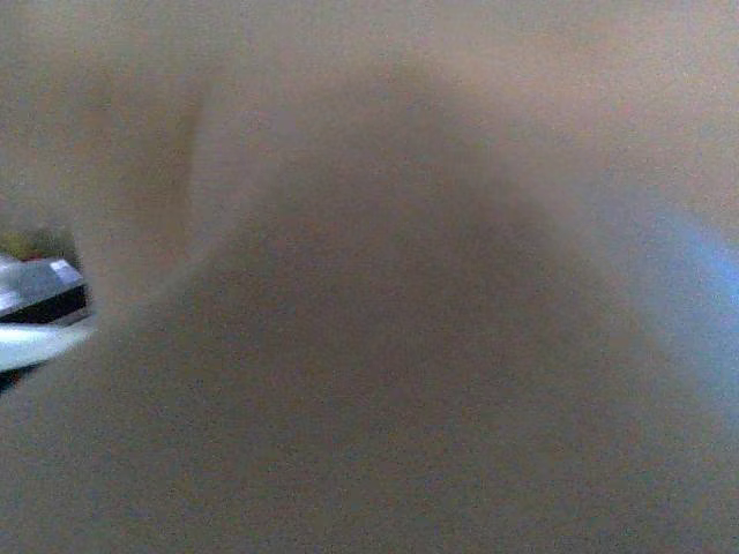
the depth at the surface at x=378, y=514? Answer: That's 4.4 inches.
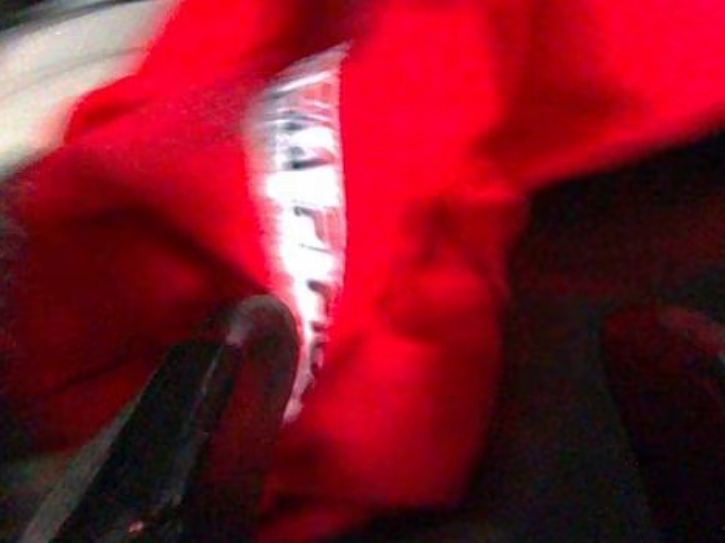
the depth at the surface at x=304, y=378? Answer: That's 4.6 inches.
